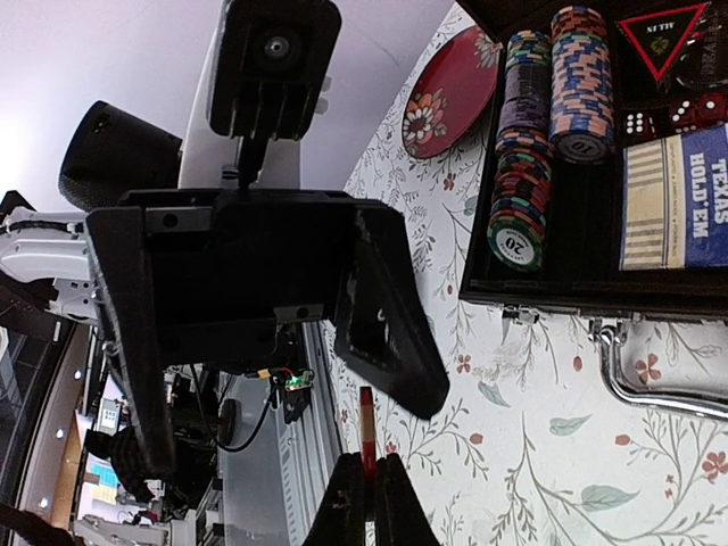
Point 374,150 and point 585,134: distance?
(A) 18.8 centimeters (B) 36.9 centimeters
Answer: B
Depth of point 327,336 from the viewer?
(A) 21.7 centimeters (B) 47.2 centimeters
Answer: B
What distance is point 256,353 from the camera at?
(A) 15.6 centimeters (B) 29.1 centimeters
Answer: A
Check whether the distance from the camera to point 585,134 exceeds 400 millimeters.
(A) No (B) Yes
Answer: A
